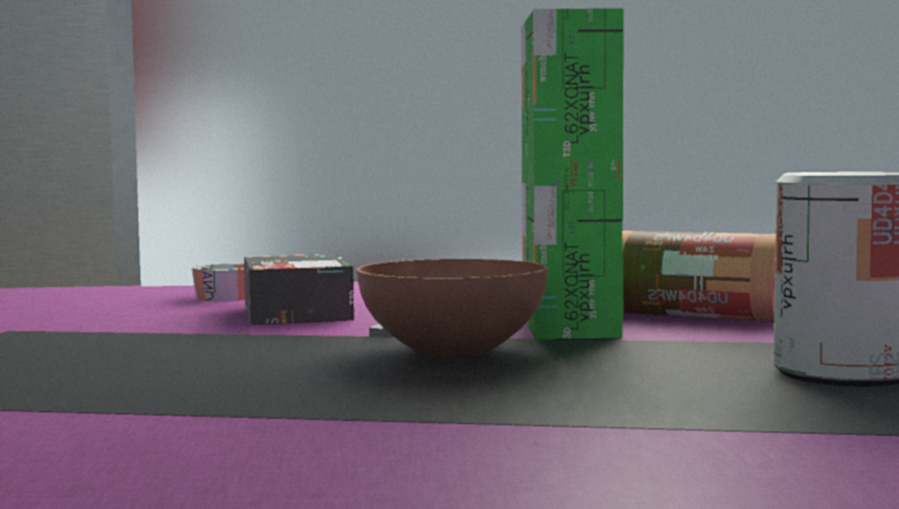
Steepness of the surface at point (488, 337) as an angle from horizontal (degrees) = 42
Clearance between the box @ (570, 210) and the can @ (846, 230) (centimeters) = 12.3
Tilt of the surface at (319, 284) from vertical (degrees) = 0
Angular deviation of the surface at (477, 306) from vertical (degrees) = 20
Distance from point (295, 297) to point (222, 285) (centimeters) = 14.7
